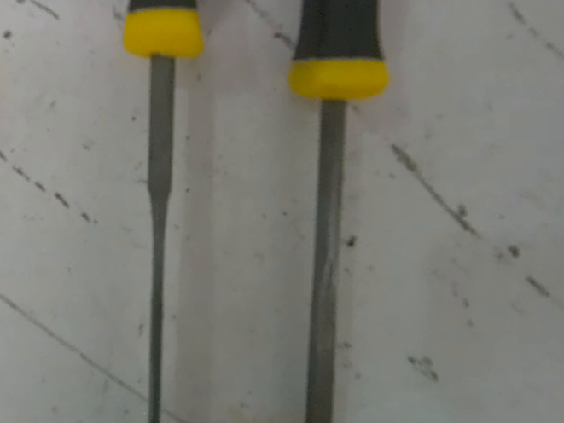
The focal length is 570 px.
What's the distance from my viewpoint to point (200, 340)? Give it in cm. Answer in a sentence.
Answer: In camera coordinates, point (200, 340) has a depth of 10.5 cm.
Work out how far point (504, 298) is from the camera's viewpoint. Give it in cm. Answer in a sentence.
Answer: The z-distance from the camera to point (504, 298) is 11.6 cm.
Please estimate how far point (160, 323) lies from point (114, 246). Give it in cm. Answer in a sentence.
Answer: As the crow flies, point (160, 323) to point (114, 246) is 1.5 cm.
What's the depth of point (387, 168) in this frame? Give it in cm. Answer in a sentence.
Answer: From where the picture was taken, point (387, 168) is about 10.8 cm away.
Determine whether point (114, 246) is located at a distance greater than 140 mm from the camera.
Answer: No
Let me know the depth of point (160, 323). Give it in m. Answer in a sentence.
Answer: Point (160, 323) is at a depth of 0.096 m.
